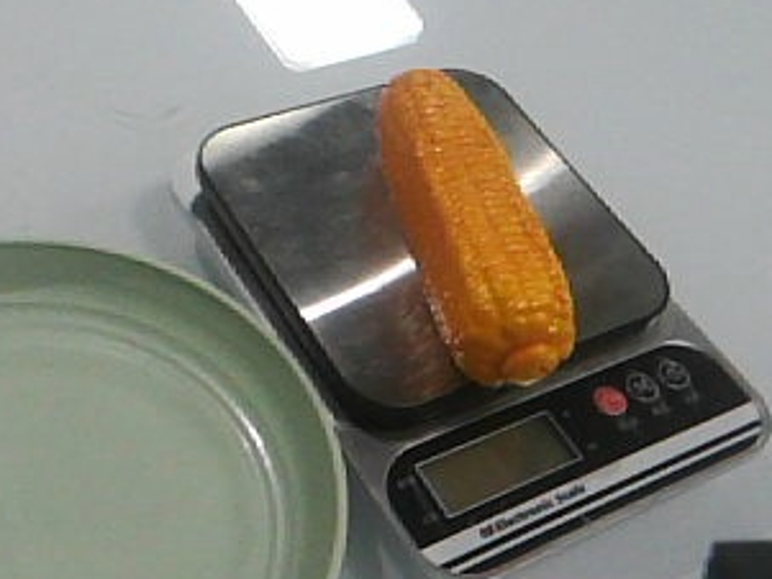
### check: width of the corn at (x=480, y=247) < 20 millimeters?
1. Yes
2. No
2

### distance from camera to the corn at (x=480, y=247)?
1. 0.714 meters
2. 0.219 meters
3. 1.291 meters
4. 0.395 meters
4

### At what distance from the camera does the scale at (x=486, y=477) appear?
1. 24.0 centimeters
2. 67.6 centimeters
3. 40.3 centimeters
3

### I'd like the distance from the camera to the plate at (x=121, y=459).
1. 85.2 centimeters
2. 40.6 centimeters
2

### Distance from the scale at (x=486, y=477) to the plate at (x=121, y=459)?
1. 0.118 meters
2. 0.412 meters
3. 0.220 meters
1

